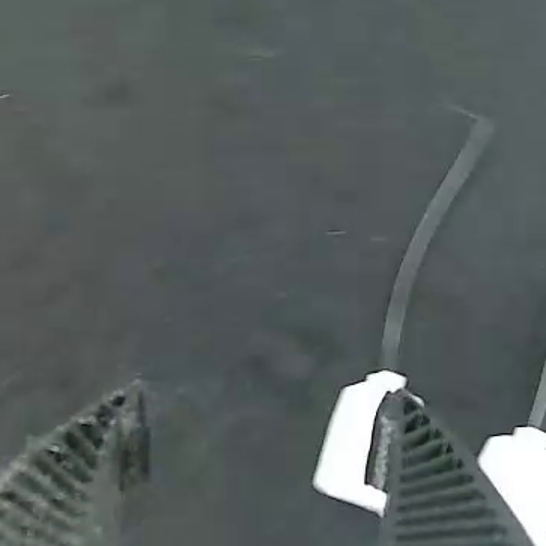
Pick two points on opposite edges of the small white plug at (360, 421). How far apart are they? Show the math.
Real size: about 5.8 cm
Edges: (347, 503), (369, 373)
Size in the image = sqrt((369 - 347)^2 + (503 - 373)^2) = 132 px
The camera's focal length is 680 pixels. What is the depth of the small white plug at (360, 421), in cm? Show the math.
Distance = focal length * real size / size in the image = 680 * 5.8 / 132 = 29.9 cm
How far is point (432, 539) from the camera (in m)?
0.091
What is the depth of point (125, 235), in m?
0.302
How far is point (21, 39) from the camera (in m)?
0.306
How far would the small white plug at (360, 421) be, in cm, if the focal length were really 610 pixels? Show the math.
Distance = focal length * real size / size in the image = 610 * 5.8 / 132 = 26.8 cm
